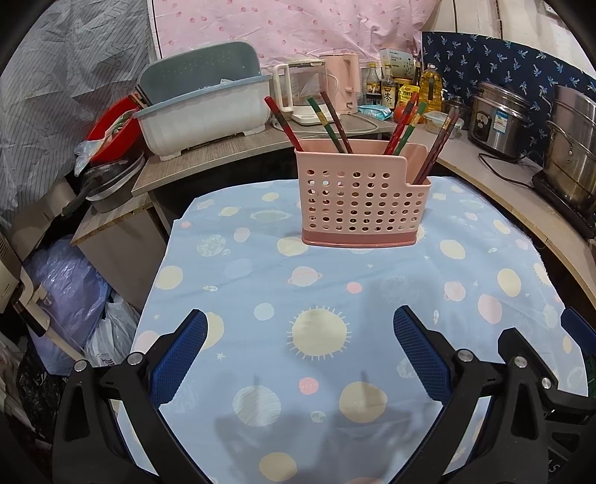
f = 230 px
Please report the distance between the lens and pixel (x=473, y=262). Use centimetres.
Roughly 28.6 cm from the viewpoint.

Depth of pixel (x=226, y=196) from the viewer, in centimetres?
Approximately 48.1 cm.

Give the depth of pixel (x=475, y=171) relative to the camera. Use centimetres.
Roughly 45.2 cm.

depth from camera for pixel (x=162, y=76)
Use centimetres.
It's roughly 50.9 cm from the lens.

